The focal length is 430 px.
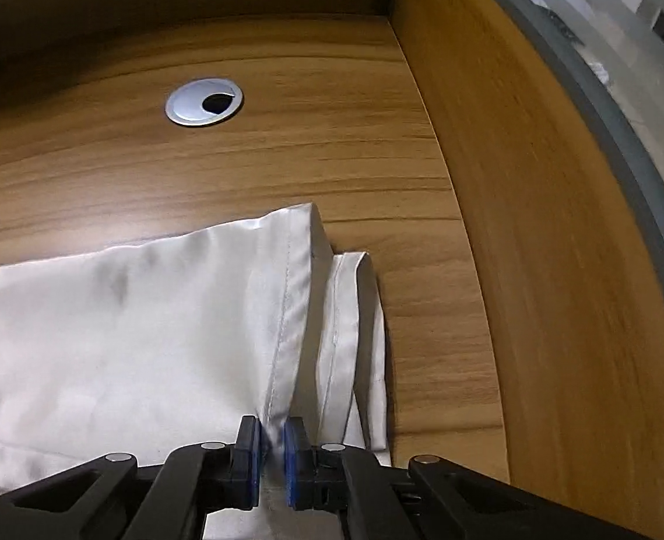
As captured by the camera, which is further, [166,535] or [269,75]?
[269,75]

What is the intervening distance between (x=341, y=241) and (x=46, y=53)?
0.397 m

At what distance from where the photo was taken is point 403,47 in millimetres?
370

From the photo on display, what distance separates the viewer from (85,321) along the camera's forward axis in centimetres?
21.2

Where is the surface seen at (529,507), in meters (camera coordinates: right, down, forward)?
(0.038, 0.041, 0.066)

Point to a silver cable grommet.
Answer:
(204, 103)

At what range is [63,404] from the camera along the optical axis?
0.616 feet

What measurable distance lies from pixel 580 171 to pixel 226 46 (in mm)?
326

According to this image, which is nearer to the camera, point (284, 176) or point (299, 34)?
point (284, 176)

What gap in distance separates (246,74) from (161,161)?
0.114 metres

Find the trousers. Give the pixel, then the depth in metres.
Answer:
(77, 336), 0.208 metres

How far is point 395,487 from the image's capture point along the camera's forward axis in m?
0.081

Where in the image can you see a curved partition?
(631,161)

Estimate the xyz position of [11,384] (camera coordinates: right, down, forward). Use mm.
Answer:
(-178, 60, 191)

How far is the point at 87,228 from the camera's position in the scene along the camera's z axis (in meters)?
0.247

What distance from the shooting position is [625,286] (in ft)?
0.423

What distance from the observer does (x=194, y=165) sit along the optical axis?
0.277 metres

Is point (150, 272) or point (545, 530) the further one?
point (150, 272)

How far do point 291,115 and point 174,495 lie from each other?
288 mm

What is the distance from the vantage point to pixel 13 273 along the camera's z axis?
22.4 cm
